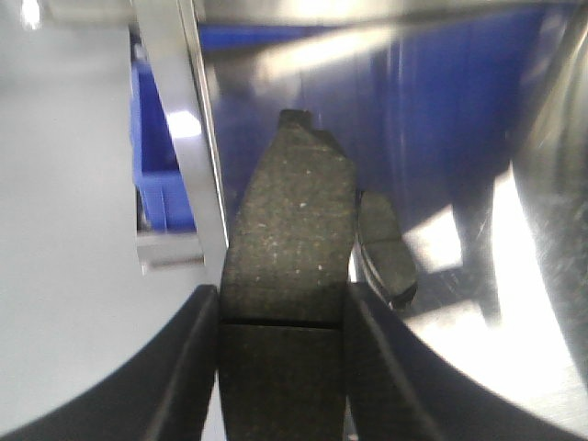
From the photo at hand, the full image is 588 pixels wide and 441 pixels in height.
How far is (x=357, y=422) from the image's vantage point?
0.344 ft

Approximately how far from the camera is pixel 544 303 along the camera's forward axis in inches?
13.24

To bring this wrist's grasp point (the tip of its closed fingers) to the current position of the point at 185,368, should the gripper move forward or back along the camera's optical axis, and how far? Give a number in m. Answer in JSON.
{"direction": "back", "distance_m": 0.044}

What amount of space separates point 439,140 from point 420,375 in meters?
0.41

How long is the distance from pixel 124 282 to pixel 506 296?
1.10m

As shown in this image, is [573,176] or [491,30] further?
[491,30]

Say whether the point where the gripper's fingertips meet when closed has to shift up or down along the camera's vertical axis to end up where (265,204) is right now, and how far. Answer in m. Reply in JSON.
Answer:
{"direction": "up", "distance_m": 0.029}

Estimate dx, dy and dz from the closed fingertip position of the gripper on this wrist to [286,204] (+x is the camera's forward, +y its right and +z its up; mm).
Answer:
(11, 0, 29)

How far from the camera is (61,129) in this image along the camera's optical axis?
1657 millimetres

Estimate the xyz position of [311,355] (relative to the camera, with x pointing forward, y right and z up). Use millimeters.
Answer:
(118, 7, -40)

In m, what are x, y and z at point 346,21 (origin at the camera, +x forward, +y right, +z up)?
(0.591, 0.082, 0.233)

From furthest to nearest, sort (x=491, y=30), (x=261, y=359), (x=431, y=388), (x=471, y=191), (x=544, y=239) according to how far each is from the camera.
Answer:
(x=491, y=30) > (x=471, y=191) > (x=544, y=239) > (x=261, y=359) > (x=431, y=388)

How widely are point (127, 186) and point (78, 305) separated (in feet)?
1.36

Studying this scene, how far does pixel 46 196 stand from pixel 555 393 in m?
1.49

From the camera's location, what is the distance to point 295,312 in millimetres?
119

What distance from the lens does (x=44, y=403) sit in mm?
1050

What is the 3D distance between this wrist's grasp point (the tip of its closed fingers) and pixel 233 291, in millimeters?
15

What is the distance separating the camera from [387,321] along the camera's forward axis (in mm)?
99

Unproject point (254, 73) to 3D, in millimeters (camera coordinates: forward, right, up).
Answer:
(533, -34, 150)

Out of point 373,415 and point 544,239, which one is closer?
point 373,415

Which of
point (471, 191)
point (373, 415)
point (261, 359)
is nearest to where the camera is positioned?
point (373, 415)

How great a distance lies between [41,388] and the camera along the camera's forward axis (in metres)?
1.07

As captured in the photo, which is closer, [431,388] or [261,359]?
[431,388]

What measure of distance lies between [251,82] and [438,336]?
0.34 metres

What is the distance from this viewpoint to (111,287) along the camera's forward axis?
124.4 centimetres

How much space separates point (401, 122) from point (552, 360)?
0.849ft

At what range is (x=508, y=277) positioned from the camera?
351 mm
